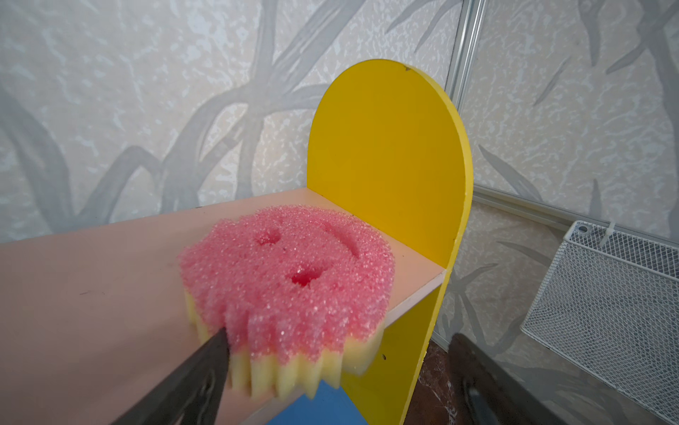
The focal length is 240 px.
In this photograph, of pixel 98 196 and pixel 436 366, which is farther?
pixel 436 366

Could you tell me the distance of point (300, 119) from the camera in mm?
334

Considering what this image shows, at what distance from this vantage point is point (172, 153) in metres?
0.25

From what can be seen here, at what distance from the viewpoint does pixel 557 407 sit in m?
0.49

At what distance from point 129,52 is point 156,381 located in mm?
249

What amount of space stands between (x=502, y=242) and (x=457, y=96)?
0.31 meters

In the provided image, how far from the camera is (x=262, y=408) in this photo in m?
0.10

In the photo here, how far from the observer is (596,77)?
0.37 meters

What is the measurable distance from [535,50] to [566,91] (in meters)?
0.09

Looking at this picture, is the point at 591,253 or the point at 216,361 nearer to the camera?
the point at 216,361

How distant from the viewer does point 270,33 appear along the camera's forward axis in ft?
0.89

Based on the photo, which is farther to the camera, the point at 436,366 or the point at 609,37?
the point at 436,366

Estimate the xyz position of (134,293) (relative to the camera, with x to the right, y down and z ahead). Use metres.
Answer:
(-0.120, 0.045, 0.140)

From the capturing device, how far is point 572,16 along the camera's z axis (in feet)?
1.24

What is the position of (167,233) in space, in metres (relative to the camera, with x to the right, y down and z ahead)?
(-0.142, 0.017, 0.197)

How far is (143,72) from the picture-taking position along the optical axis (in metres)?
0.22

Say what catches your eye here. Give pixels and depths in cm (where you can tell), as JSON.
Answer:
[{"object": "pink smiley sponge", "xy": [290, 279]}, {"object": "shelf", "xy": [386, 146], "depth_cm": 20.9}]

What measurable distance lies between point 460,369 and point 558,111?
1.693ft
